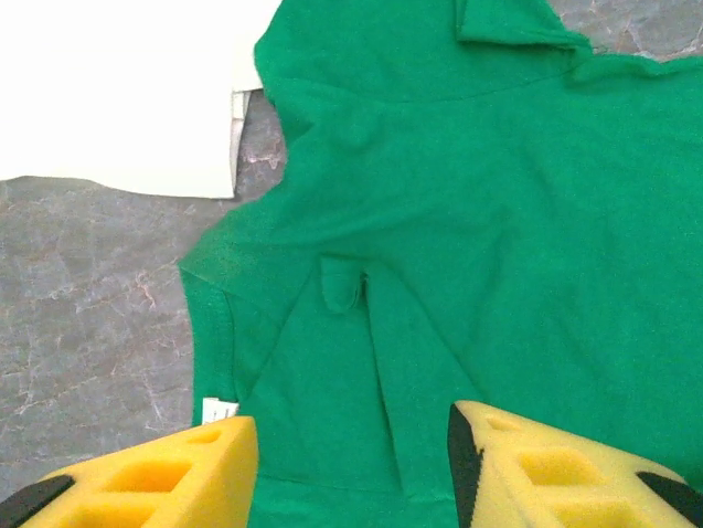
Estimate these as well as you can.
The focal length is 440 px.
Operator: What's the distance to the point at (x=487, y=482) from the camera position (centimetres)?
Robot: 6.9 centimetres
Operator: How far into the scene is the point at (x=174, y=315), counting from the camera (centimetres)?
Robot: 25.8 centimetres
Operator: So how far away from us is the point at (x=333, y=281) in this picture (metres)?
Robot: 0.250 metres
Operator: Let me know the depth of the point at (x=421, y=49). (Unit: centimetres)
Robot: 25.1 centimetres
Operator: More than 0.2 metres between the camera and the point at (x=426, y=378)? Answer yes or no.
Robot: Yes
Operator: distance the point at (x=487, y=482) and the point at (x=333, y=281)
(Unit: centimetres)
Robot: 18.5 centimetres
